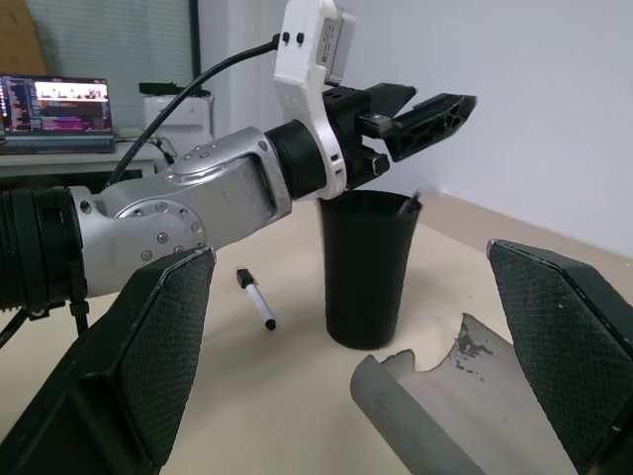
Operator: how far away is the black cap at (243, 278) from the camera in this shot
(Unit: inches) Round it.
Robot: Looks like 16in.
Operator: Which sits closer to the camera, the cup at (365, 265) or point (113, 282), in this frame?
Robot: That's point (113, 282).
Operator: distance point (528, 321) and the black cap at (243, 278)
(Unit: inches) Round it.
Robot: roughly 13in
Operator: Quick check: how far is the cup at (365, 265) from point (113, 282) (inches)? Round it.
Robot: roughly 6in
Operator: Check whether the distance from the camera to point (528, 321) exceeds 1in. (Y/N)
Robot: Y.
